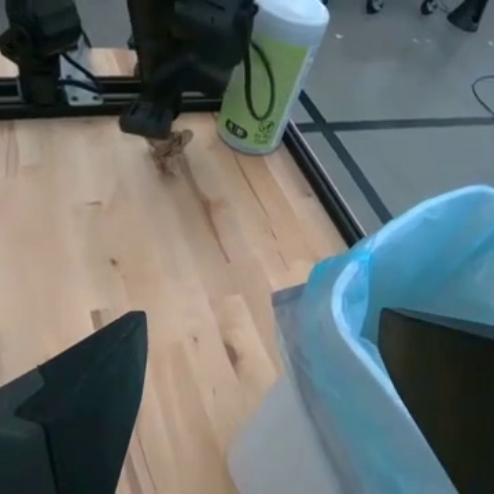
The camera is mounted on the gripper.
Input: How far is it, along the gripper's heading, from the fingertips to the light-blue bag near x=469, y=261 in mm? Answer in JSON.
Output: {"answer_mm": 178}
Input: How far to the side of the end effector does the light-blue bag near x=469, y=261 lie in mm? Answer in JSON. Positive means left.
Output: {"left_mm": -156}
